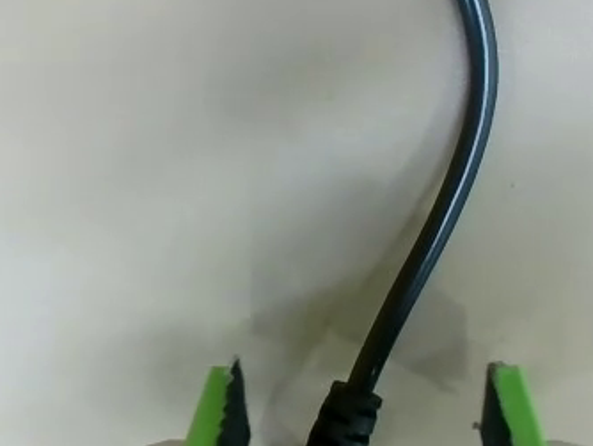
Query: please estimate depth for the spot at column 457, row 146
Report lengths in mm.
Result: About 143 millimetres
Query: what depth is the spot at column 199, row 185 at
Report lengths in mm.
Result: About 157 millimetres
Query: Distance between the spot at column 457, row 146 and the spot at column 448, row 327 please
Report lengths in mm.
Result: About 47 millimetres
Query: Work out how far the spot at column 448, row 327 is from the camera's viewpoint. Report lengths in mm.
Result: About 159 millimetres
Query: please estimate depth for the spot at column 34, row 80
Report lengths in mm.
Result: About 155 millimetres
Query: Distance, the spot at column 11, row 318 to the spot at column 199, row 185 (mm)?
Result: About 76 millimetres
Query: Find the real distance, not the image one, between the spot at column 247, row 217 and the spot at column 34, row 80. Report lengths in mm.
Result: About 67 millimetres
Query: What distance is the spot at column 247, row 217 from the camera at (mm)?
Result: About 158 millimetres
